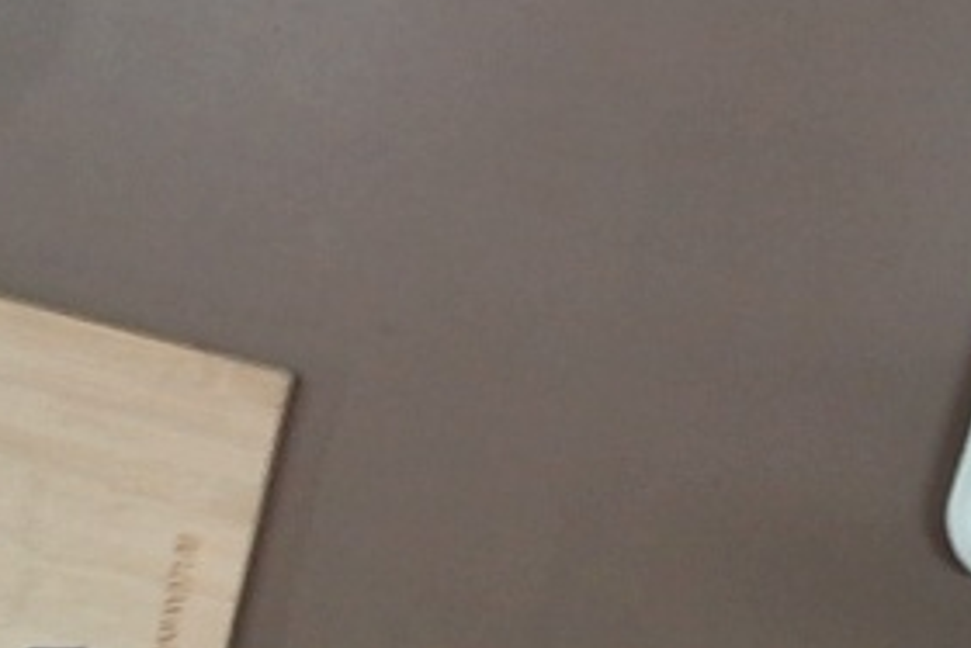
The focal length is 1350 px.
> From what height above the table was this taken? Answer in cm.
The camera is at 61.8cm.
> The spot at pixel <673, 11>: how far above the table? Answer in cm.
Its height is 0.0cm.
